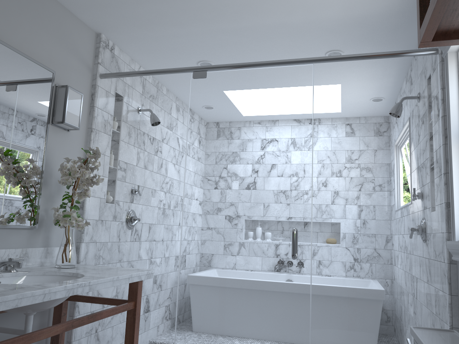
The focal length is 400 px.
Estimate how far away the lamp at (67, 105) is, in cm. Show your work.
Opposite edges: (69, 85), (65, 130)
True size ≈ 28.9 cm
Apparent size = √((69 - 65)² + (130 - 85)²) = 45 px
Depth = focal length × true size / apparent size = 400 × 28.9 / 45 = 256.9 cm
